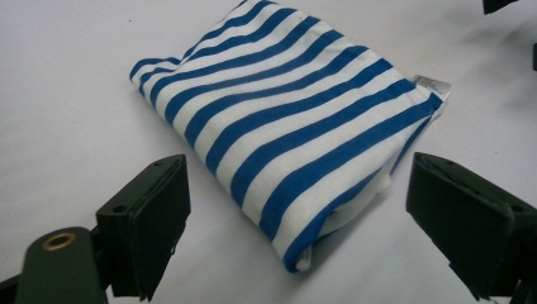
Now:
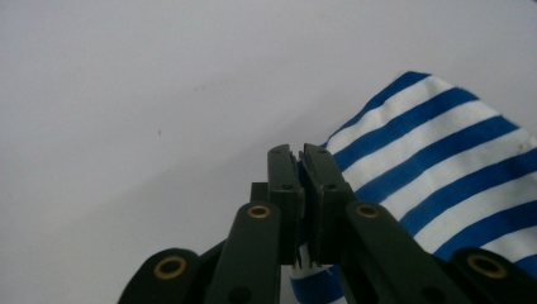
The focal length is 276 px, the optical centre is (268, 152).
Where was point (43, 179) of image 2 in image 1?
[33, 44]
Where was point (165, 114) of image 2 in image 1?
[133, 12]
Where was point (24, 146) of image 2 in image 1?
[18, 28]
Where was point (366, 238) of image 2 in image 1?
on the gripper
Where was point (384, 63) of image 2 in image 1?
out of view
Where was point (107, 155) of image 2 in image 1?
[85, 32]
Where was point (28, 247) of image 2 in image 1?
[20, 76]
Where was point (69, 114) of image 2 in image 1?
[55, 12]
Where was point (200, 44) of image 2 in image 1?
out of view
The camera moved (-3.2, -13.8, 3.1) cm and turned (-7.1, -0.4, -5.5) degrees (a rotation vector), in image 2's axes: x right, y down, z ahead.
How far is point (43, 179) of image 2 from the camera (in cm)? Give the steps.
Match in image 1: (33, 44)
Lens distortion: small
Corrected for the turn = (33, 44) rotated by (7.1, 0.4, 5.5) degrees = (35, -21)
Parallax in y = -21 - 179 = -200 px
Pixels from centre = -21 - 152 = -173 px
Depth = (focal length * move down - pixels from centre * move ahead) / parallax = (276 * (-13.8) - (-173) * 3.1) / (-200) = (-3808.8 - (-536.3)) / (-200) = -3272.5 / (-200) = 16.4 cm
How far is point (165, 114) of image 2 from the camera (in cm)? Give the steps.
Match in image 1: (133, 12)
Lens distortion: small
Corrected for the turn = (133, 12) rotated by (7.1, 0.4, 5.5) degrees = (142, -47)
Parallax in y = -47 - 114 = -161 px
Pixels from centre = -47 - 152 = -199 px
Depth = (focal length * move down - pixels from centre * move ahead) / parallax = (276 * (-13.8) - (-199) * 3.1) / (-161) = (-3808.8 - (-616.9)) / (-161) = -3191.9 / (-161) = 19.8 cm
